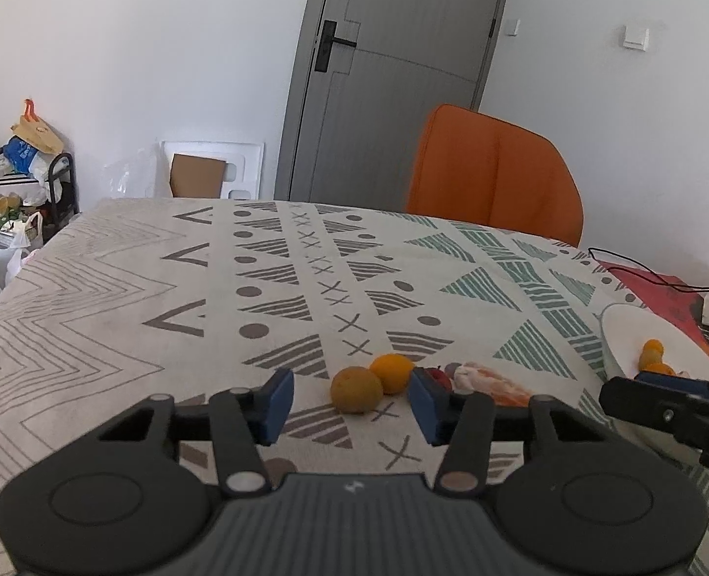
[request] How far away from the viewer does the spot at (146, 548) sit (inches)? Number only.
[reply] 1.5
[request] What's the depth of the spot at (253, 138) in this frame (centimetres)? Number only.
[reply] 143.0
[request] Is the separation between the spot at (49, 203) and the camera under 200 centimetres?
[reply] yep
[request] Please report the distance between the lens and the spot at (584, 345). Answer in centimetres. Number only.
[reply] 28.6
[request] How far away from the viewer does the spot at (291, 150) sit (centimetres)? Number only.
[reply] 149.1
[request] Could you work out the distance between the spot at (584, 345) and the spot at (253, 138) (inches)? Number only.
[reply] 58.5
